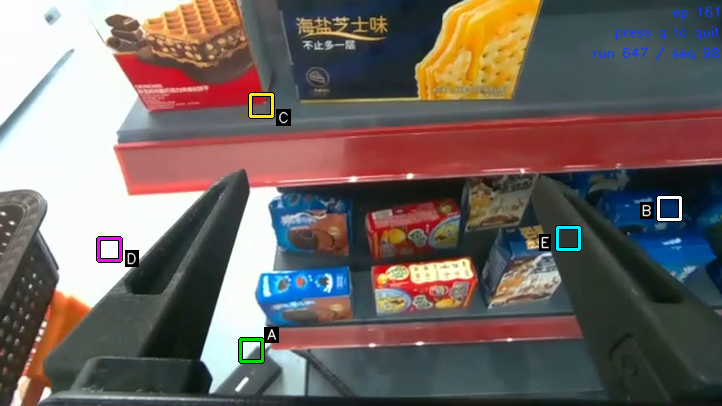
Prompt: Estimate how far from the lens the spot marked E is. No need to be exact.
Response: 11 centimetres

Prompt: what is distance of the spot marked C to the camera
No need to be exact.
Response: 28 centimetres

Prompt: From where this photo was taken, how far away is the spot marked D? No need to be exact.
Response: 146 centimetres

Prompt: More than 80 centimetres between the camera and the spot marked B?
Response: nope

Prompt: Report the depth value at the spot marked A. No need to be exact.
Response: 115 centimetres

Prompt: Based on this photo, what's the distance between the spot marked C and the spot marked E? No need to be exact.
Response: 24 centimetres

